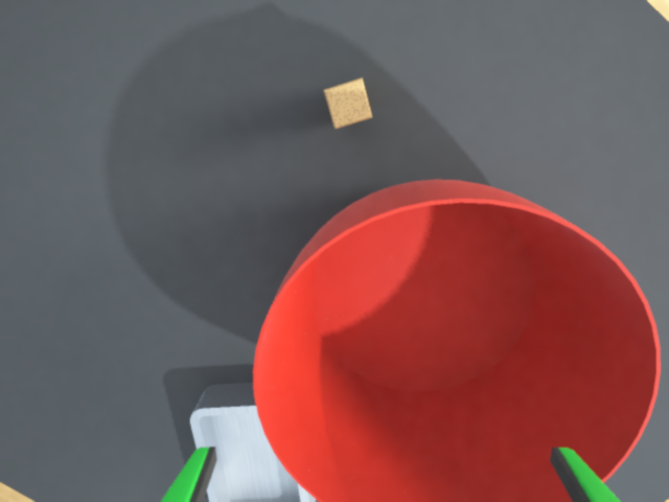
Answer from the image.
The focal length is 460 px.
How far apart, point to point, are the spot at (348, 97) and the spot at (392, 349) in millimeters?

183 millimetres

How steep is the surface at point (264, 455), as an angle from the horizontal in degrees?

0°

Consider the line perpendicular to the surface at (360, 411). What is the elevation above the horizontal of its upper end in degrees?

15°

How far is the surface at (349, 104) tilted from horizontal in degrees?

0°

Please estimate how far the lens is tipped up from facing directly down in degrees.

19°

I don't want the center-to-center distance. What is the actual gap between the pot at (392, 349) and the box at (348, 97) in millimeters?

37 millimetres

